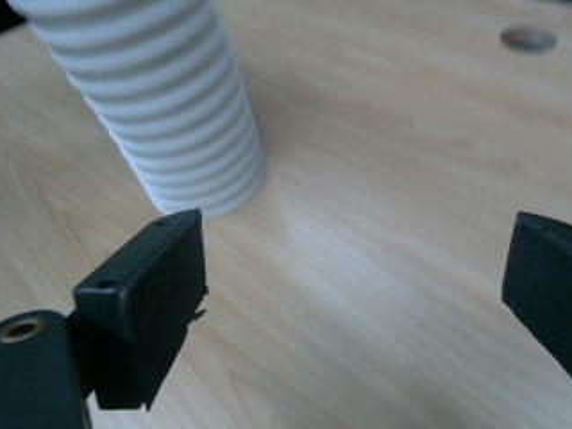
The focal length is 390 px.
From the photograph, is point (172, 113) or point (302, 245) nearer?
point (172, 113)

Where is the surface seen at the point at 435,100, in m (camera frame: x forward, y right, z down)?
(0.315, 0.125, -0.095)

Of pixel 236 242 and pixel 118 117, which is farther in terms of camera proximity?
pixel 236 242

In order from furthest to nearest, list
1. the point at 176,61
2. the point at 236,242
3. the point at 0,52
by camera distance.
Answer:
the point at 0,52
the point at 236,242
the point at 176,61

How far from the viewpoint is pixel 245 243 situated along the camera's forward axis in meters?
0.26

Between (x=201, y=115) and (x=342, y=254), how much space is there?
116 millimetres

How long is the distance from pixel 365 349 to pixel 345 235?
0.07 metres

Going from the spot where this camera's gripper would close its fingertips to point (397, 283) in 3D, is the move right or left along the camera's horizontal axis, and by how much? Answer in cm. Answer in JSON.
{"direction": "right", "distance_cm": 4.7}

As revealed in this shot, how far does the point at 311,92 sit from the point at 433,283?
209 mm

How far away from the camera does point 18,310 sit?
25.2 cm

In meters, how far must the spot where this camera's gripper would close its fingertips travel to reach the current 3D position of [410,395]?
0.12

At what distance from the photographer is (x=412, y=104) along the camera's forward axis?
0.32 meters

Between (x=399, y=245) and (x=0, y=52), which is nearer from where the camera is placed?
(x=399, y=245)

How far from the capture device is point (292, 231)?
256 millimetres

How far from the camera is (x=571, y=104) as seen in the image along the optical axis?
0.942ft

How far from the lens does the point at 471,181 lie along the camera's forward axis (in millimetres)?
257

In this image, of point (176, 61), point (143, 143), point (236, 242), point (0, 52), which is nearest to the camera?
point (176, 61)

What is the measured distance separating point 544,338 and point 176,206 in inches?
9.06

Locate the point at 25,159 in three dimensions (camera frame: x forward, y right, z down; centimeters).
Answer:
(35.0, -22.2, -4.7)

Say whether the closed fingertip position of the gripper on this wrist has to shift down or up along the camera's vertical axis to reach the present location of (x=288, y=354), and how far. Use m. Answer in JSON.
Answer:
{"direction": "down", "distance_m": 0.068}

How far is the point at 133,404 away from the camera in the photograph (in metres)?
0.07

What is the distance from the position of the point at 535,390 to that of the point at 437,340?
4.8 cm

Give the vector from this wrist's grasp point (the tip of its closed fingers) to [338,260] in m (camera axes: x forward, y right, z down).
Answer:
(0.125, 0.015, 0.021)

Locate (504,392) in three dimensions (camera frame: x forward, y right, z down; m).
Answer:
(0.175, 0.104, 0.084)

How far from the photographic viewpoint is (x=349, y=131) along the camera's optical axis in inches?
12.10

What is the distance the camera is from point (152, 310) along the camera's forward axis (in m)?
0.07

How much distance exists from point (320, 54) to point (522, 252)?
0.35m
